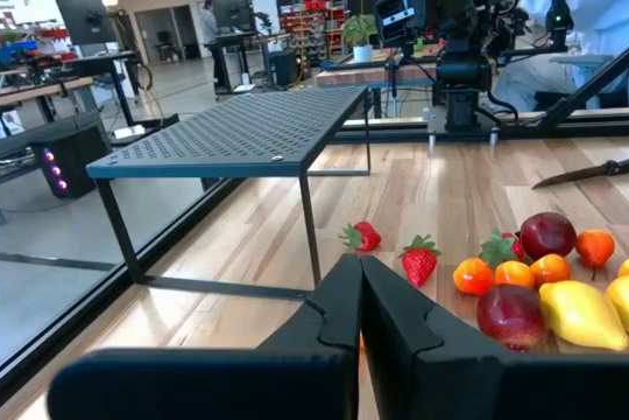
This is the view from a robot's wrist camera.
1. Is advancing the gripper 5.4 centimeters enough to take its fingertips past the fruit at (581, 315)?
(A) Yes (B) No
B
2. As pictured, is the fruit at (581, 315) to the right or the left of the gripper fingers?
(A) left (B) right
B
